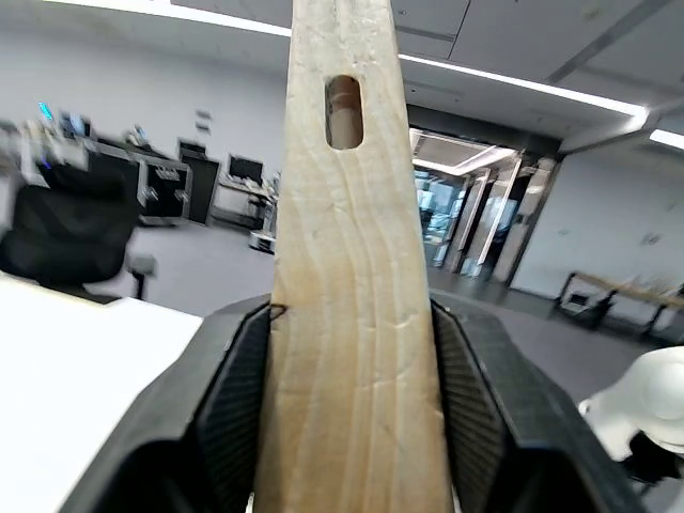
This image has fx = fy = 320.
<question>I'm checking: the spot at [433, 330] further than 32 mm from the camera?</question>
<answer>Yes.</answer>
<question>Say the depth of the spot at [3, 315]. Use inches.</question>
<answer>Roughly 22.2 in.</answer>
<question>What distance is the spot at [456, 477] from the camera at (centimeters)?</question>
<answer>I'd say 6.7 cm.</answer>
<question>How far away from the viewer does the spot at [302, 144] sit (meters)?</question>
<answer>That's 0.095 m.</answer>
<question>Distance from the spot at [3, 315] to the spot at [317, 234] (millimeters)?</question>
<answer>I'd say 771 mm.</answer>
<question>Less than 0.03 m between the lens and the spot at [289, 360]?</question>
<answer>No.</answer>
